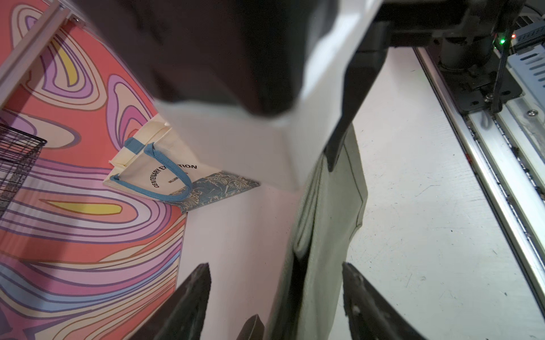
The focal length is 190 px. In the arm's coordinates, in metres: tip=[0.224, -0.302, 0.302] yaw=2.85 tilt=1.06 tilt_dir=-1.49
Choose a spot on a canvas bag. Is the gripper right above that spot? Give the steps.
Canvas bag: pixel (171, 161)
Where the gripper would land: (371, 272)
Error right in the picture ≈ -0.324 m
Error up in the picture ≈ 0.202 m
Picture right, in the arm's axes = (cos(yaw), sin(yaw)) = (cos(2.85), sin(2.85)) = (-0.958, 0.287)
Picture up, in the arm's axes = (-sin(yaw), cos(yaw)) = (-0.287, -0.958)
Move = error right × picture right + error up × picture up = -0.324 × (-0.958, 0.287) + 0.202 × (-0.287, -0.958) = (0.252, -0.287) m
Goal = tip + move = (0.224, -0.302) + (0.252, -0.287) = (0.476, -0.589) m
Length of the move = √(0.252² + (-0.287)²) = 0.382 m
Lined up (within 0.02 m)? 0.382 ≥ 0.02, so no
